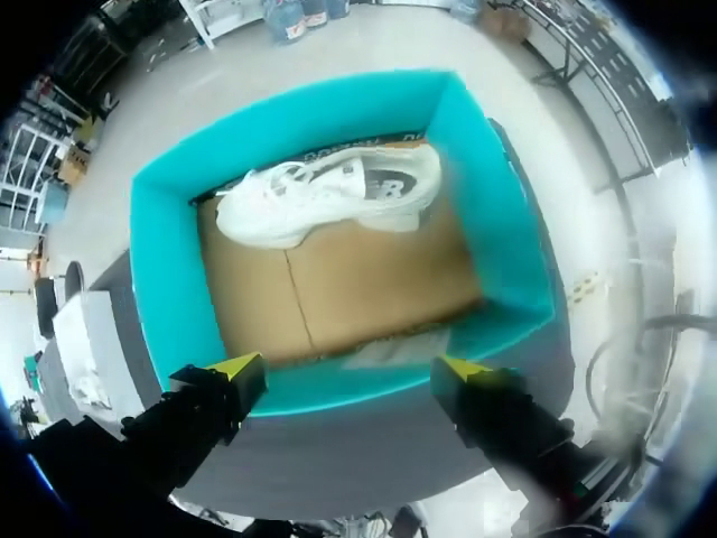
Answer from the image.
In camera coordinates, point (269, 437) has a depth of 318 mm.
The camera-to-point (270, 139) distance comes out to 247 mm.
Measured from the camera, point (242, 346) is 316 mm away.
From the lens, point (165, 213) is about 242 mm away.
